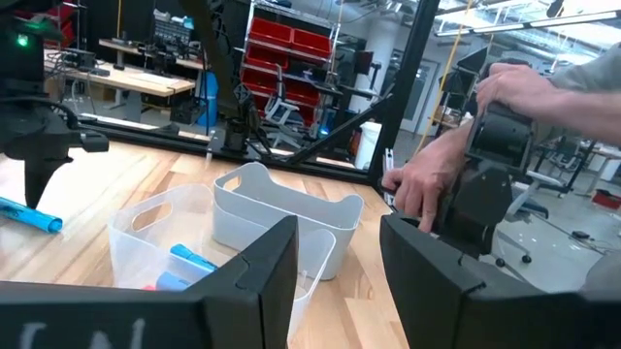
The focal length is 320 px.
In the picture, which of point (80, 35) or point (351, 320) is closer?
point (351, 320)

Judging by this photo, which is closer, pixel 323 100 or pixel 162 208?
pixel 162 208

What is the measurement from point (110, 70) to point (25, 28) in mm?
1965

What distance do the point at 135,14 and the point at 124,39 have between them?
13.04 inches

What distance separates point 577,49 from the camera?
4144 millimetres

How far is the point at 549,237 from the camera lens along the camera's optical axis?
3.451m

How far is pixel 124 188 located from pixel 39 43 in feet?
0.767

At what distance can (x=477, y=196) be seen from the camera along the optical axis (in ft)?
0.943

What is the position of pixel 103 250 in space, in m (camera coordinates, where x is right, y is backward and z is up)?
(-0.239, -0.355, -0.083)

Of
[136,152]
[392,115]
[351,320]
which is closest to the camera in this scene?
[351,320]

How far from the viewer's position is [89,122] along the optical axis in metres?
0.704

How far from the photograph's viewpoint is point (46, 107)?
33.6cm

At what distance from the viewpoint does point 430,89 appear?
14.660 feet

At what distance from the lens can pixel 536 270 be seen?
2.584 metres

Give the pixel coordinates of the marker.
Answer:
(28,218)

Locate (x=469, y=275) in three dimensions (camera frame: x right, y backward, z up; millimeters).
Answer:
(33, -65, -20)

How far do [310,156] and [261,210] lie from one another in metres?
0.424

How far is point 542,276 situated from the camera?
8.217 ft
